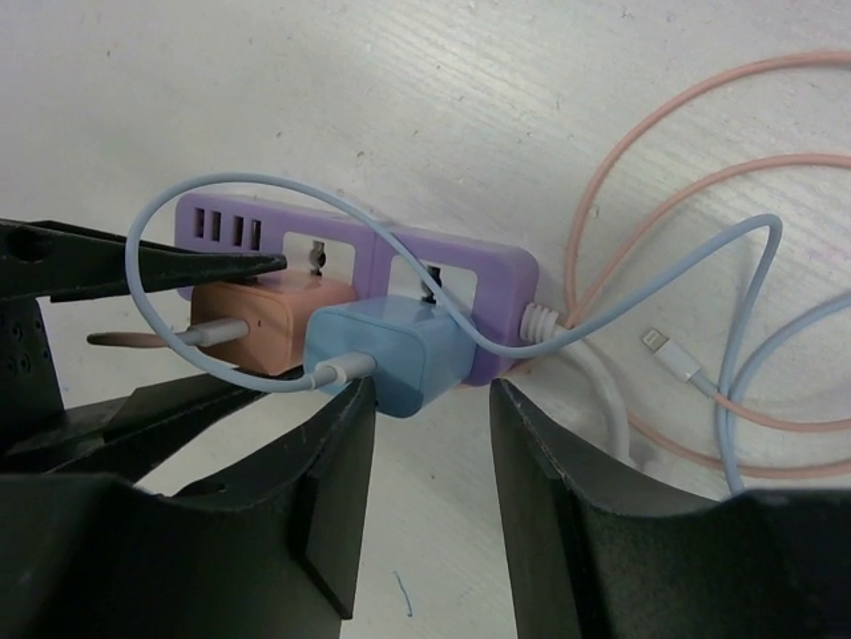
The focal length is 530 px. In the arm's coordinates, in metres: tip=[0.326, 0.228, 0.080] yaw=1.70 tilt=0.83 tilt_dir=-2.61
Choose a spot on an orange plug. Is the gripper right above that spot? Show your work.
Orange plug: pixel (259, 333)
Going straight down, the gripper lands at: (431, 390)
Gap right in the image ~ -0.059 m
Gap up in the image ~ 0.014 m
Image right, in the arm's axes = (cos(yaw), sin(yaw)) = (cos(1.70), sin(1.70)) = (-0.129, 0.992)
Image up, in the arm's axes = (-sin(yaw), cos(yaw)) = (-0.992, -0.129)
Move = gap right * image right + gap up * image up = -0.059 * (-0.129, 0.992) + 0.014 * (-0.992, -0.129) = (-0.006, -0.060) m
Target = tip + move = (0.326, 0.228) + (-0.006, -0.060) = (0.320, 0.168) m
Distance to move = sqrt((-0.006)**2 + (-0.060)**2) = 0.060 m
Lined up (within 0.02 m)? 0.060 >= 0.02, so no
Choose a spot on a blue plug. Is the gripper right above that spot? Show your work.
Blue plug: pixel (392, 353)
Going straight down, the gripper lands at: (431, 390)
Gap right in the image ~ -0.011 m
Gap up in the image ~ 0.010 m
Image right, in the arm's axes = (cos(yaw), sin(yaw)) = (cos(1.70), sin(1.70)) = (-0.129, 0.992)
Image up, in the arm's axes = (-sin(yaw), cos(yaw)) = (-0.992, -0.129)
Move = gap right * image right + gap up * image up = -0.011 * (-0.129, 0.992) + 0.010 * (-0.992, -0.129) = (-0.009, -0.012) m
Target = tip + move = (0.326, 0.228) + (-0.009, -0.012) = (0.317, 0.216) m
Distance to move = sqrt((-0.009)**2 + (-0.012)**2) = 0.015 m
Lined up (within 0.02 m)? 0.015 < 0.02, so yes
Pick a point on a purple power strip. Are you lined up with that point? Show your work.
Purple power strip: pixel (459, 260)
Going straight down, the gripper lands at: (431, 390)
Gap right in the image ~ -0.006 m, ignoring height (the point only appears right of the landing spot because of the viewpoint)
Gap up in the image ~ 0.036 m
Image right, in the arm's axes = (cos(yaw), sin(yaw)) = (cos(1.70), sin(1.70)) = (-0.129, 0.992)
Image up, in the arm's axes = (-sin(yaw), cos(yaw)) = (-0.992, -0.129)
Move = gap right * image right + gap up * image up = -0.006 * (-0.129, 0.992) + 0.036 * (-0.992, -0.129) = (-0.035, -0.011) m
Target = tip + move = (0.326, 0.228) + (-0.035, -0.011) = (0.291, 0.217) m
Distance to move = sqrt((-0.035)**2 + (-0.011)**2) = 0.037 m
Lined up (within 0.02 m)? 0.037 >= 0.02, so no
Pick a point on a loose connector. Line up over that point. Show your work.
Loose connector: pixel (661, 349)
Going straight down, the gripper lands at: (431, 390)
Gap right in the image ~ 0.060 m
Gap up in the image ~ 0.005 m
Image right, in the arm's axes = (cos(yaw), sin(yaw)) = (cos(1.70), sin(1.70)) = (-0.129, 0.992)
Image up, in the arm's axes = (-sin(yaw), cos(yaw)) = (-0.992, -0.129)
Move = gap right * image right + gap up * image up = 0.060 * (-0.129, 0.992) + 0.005 * (-0.992, -0.129) = (-0.013, 0.059) m
Target = tip + move = (0.326, 0.228) + (-0.013, 0.059) = (0.313, 0.287) m
Distance to move = sqrt((-0.013)**2 + 0.059**2) = 0.060 m
Lined up to begin with (within 0.02 m)? 0.060 >= 0.02, so no
